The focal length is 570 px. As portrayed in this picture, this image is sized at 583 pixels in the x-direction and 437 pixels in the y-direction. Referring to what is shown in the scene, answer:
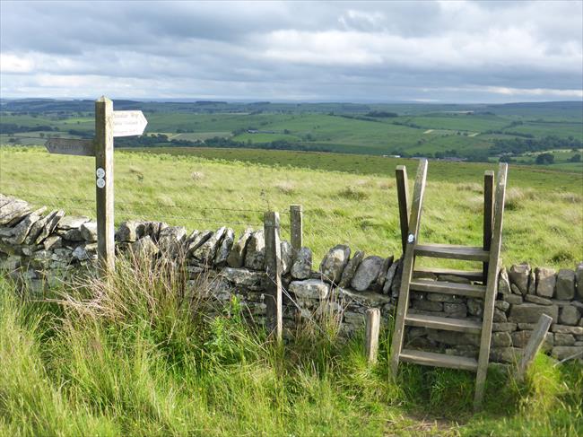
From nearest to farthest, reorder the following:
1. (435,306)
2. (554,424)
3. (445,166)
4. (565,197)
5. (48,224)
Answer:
(554,424)
(435,306)
(48,224)
(565,197)
(445,166)

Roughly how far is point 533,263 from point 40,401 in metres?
8.48

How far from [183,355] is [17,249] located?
2.89 metres

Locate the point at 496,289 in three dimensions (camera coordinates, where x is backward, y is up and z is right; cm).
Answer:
(-533, -67, 193)

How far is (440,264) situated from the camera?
8875 mm

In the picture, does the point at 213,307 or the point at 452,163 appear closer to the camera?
the point at 213,307

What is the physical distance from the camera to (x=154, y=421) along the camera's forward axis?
4.60 meters

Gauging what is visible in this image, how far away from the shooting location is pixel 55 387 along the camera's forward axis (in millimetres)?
4988

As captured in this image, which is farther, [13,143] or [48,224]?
[13,143]

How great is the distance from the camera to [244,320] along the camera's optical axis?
5.84 meters

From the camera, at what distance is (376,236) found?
11.8 meters

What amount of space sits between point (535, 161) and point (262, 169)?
53.3 meters

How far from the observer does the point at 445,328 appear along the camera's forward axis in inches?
208

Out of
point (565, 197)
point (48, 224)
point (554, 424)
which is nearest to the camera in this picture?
point (554, 424)

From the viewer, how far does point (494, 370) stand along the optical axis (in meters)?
5.27

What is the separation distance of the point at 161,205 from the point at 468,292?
10.5 meters

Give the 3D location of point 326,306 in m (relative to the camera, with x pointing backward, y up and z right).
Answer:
(-5.57, -0.86, 0.34)

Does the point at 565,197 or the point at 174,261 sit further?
the point at 565,197

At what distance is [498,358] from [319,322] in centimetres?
175

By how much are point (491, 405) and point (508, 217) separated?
421 inches

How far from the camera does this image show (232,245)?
243 inches

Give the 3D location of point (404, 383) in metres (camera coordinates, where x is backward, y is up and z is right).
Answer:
(-5.25, -1.53, 1.04)

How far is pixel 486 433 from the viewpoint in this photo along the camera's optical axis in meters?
4.53
